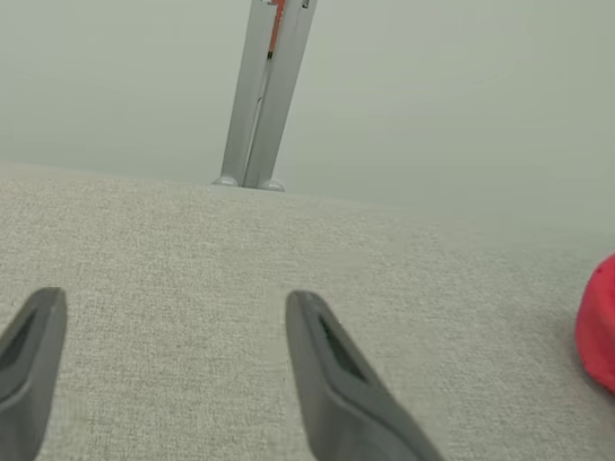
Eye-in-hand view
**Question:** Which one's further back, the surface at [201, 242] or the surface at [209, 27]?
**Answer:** surface at [209, 27]

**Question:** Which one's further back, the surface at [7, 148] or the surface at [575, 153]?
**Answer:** surface at [575, 153]

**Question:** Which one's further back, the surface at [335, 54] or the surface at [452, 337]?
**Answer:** surface at [335, 54]

